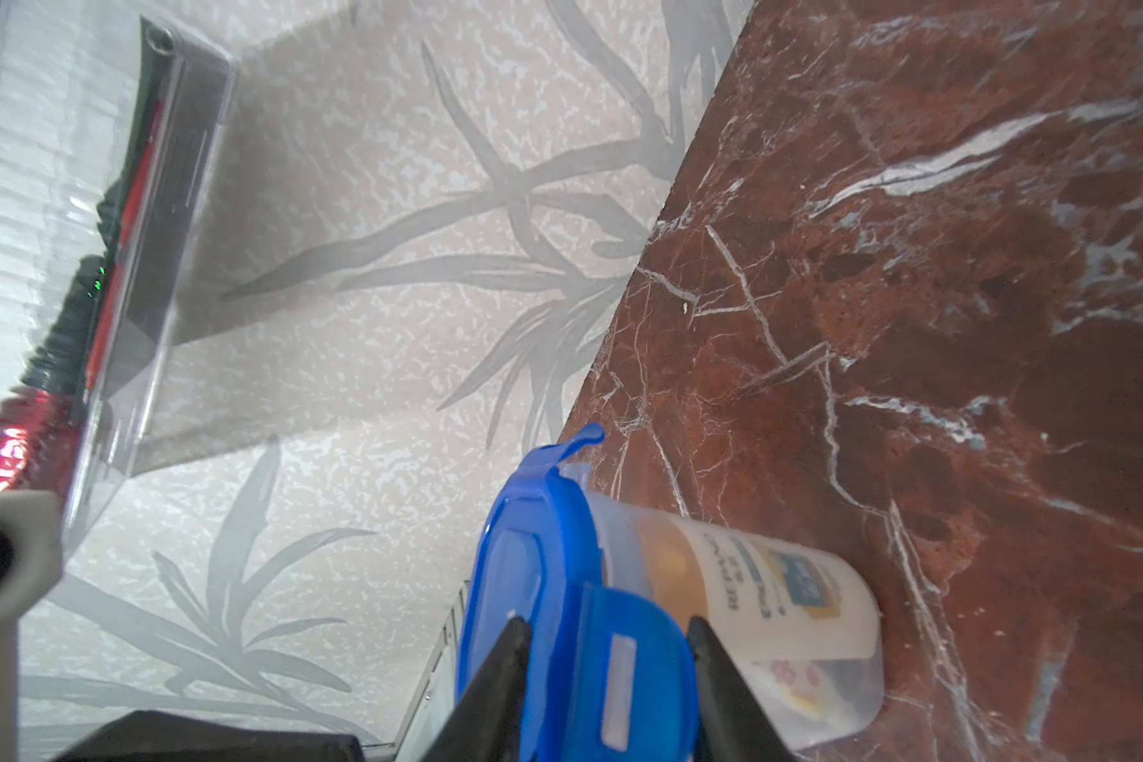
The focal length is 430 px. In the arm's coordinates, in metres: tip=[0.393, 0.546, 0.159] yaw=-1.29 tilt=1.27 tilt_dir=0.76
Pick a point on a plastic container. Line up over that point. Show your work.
Plastic container: at (734, 585)
Where the gripper would land: (604, 633)
Error right in the image ≈ -0.006 m (measured parallel to the ground, though from here the point appears right of the landing spot)
Error up in the image ≈ 0.015 m
Image right, in the arm's axes = (cos(yaw), sin(yaw)) = (cos(-1.29), sin(-1.29)) = (0.277, -0.961)
Image up, in the arm's axes = (-sin(yaw), cos(yaw)) = (0.961, 0.277)
Move = error right × image right + error up × image up = -0.006 × (0.277, -0.961) + 0.015 × (0.961, 0.277) = (0.013, 0.010) m
New position = tip + move = (0.393, 0.546) + (0.013, 0.010) = (0.406, 0.556) m
Length of the move = √(0.013² + 0.010²) = 0.016 m
Lined up before moving (within 0.02 m)? 0.016 < 0.02, so yes
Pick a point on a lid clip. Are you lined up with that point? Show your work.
Lid clip: at (632, 660)
Where the gripper would land: (604, 633)
Error right in the image ≈ 0.017 m
Error up in the image ≈ -0.005 m
Image right, in the arm's axes = (cos(yaw), sin(yaw)) = (cos(-1.29), sin(-1.29)) = (0.277, -0.961)
Image up, in the arm's axes = (-sin(yaw), cos(yaw)) = (0.961, 0.277)
Move = error right × image right + error up × image up = 0.017 × (0.277, -0.961) + (-0.005) × (0.961, 0.277) = (0.000, -0.018) m
New position = tip + move = (0.393, 0.546) + (0.000, -0.018) = (0.393, 0.528) m
Length of the move = √(0.000² + (-0.018)²) = 0.018 m
Lined up (within 0.02 m)? 0.018 < 0.02, so yes
